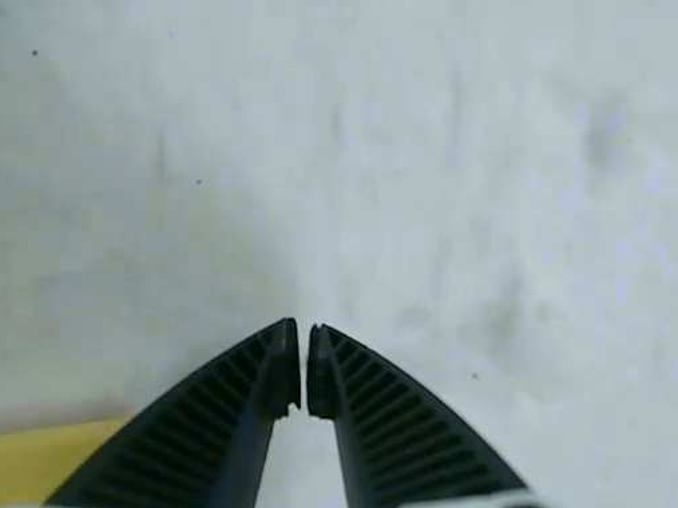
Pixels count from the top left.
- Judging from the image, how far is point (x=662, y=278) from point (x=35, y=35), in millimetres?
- 146 millimetres
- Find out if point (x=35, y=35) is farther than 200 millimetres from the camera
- no
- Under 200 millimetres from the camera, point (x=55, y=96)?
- yes
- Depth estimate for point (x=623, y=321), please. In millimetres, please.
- 142 millimetres
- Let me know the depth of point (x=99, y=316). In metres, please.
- 0.130 metres
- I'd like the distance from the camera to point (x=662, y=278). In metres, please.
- 0.141 metres
